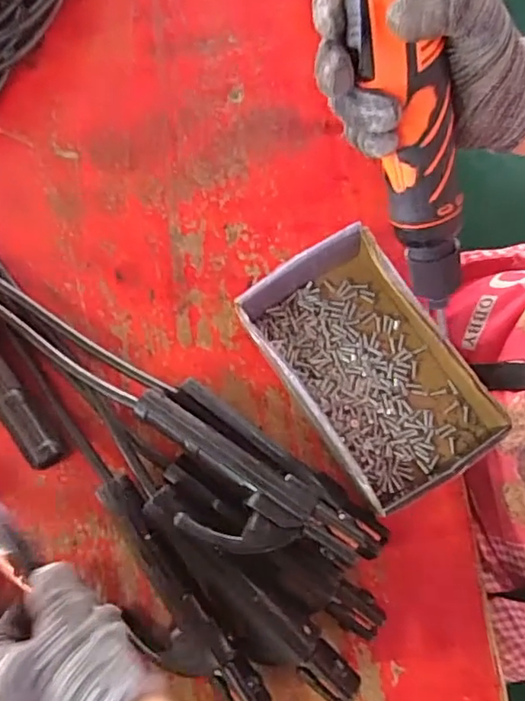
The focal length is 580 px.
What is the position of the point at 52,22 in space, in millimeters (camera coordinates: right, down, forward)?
(-198, -308, 583)

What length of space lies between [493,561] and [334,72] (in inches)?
16.63

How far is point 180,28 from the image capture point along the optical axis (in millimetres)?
575

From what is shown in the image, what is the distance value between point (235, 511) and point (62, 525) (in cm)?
15.2

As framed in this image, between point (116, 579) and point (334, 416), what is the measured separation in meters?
0.215

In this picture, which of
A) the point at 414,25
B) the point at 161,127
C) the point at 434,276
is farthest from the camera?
the point at 161,127

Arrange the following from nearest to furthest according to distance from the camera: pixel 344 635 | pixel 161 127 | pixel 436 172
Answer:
pixel 436 172, pixel 344 635, pixel 161 127

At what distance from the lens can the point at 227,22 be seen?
0.578m

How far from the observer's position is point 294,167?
535 millimetres

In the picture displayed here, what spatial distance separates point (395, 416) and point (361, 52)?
10.86 inches

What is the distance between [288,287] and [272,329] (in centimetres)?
4.0

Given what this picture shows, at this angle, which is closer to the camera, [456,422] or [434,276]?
[434,276]

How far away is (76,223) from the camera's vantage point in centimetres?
53.9

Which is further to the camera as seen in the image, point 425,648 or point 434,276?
point 425,648

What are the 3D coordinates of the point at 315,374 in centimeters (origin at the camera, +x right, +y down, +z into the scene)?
(4.4, 2.0, 47.6)

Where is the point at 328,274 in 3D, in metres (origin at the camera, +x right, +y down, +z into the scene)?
(0.057, -0.064, 0.504)

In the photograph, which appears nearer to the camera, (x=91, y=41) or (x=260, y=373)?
(x=260, y=373)

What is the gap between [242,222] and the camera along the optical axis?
1.724 ft

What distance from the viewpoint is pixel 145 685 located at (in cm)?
29.3

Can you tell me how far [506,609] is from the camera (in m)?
0.516

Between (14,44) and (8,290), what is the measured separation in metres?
0.231

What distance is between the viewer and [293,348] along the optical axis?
48.3cm

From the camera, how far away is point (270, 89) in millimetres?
554
